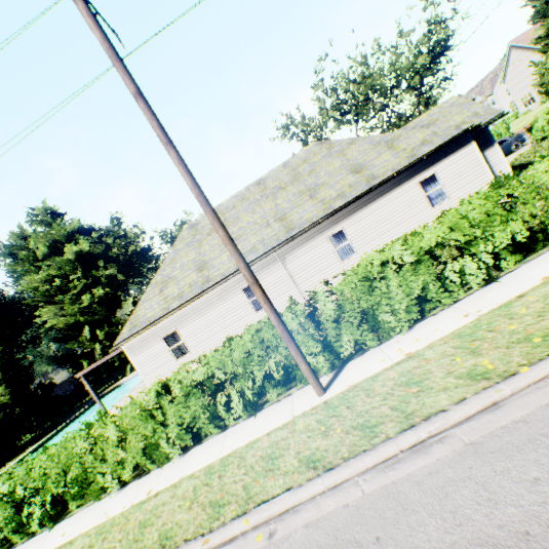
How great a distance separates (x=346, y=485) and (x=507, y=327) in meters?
3.53

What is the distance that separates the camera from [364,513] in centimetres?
363

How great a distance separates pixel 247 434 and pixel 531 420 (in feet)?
16.5

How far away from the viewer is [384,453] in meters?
4.21

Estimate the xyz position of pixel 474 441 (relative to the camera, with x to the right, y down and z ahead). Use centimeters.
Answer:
(230, 193, 374)

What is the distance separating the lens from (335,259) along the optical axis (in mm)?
16468

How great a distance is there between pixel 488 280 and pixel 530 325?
253cm

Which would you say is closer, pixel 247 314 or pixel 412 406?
pixel 412 406

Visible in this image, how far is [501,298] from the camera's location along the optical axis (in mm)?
6267

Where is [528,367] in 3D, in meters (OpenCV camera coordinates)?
(3.24, 1.20, 4.18)

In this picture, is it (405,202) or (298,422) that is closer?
(298,422)

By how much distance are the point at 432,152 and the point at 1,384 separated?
46091 millimetres

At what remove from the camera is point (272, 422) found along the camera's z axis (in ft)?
22.1

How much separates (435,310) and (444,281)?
67 cm

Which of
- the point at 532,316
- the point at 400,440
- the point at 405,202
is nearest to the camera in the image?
the point at 400,440

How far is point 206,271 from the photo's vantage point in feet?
57.6

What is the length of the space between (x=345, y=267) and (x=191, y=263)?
28.2ft

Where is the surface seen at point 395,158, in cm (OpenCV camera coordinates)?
(591, -564, 1638)

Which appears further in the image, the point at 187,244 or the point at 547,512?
the point at 187,244

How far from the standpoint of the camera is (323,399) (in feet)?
21.0

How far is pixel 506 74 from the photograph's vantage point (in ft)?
191

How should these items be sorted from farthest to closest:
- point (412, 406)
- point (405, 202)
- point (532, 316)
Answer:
point (405, 202) → point (532, 316) → point (412, 406)

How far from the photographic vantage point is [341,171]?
1773cm
